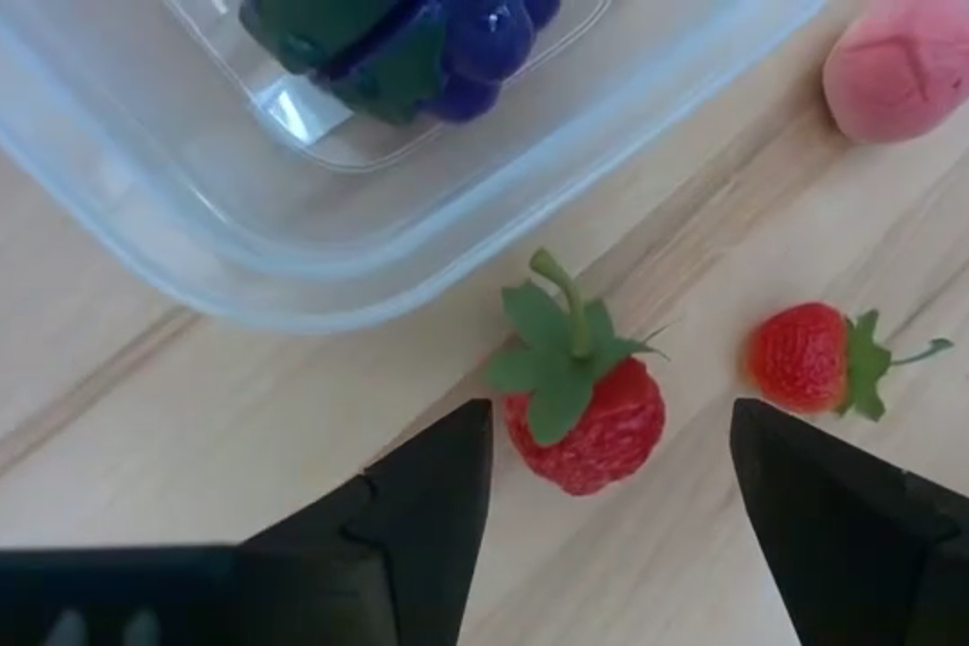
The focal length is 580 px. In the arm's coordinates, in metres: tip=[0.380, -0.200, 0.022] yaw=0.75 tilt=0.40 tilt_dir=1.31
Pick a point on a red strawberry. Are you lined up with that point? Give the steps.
Red strawberry: pixel (587, 417)
Going straight down, the gripper lands at: (614, 427)
Gap right in the picture ≈ -0.005 m
Gap up in the picture ≈ 0.002 m
Picture right, in the arm's axes = (cos(yaw), sin(yaw)) = (cos(0.75), sin(0.75)) = (0.732, 0.682)
Picture up, in the arm's axes = (-sin(yaw), cos(yaw)) = (-0.682, 0.732)
Move = gap right × picture right + gap up × picture up = -0.005 × (0.732, 0.682) + 0.002 × (-0.682, 0.732) = (-0.005, -0.002) m
Goal = tip + move = (0.380, -0.200) + (-0.005, -0.002) = (0.375, -0.202) m
Distance to move = √((-0.005)² + (-0.002)²) = 0.005 m
Lined up (within 0.02 m)? 0.005 < 0.02, so yes
